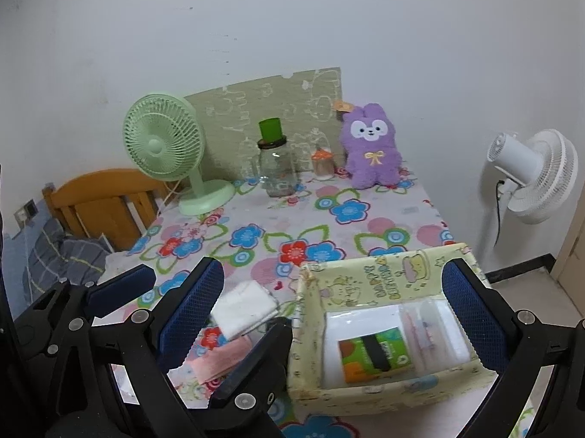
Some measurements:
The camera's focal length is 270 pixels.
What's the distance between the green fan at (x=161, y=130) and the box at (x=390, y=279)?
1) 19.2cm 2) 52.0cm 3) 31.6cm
2
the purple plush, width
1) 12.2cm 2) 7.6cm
1
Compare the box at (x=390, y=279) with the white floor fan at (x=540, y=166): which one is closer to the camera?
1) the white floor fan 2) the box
2
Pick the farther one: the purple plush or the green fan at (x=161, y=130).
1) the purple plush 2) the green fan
1
